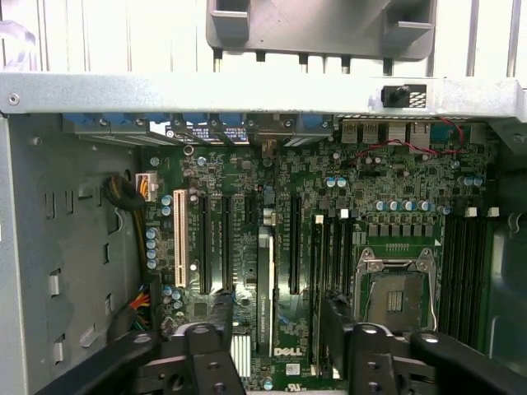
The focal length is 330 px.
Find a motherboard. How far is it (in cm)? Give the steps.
Location: (344, 213)
Edge pixels: (147, 264), (446, 249)
Size in the image = sqrt((446 - 147)^2 + (264 - 249)^2) = 299 px
True size: about 27.4 cm
Depth = focal length * true size / size in the image = 330 * 27.4 / 299 = 30.2 cm
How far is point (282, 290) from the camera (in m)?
0.30
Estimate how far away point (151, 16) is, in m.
0.29
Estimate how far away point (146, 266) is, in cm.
29.1
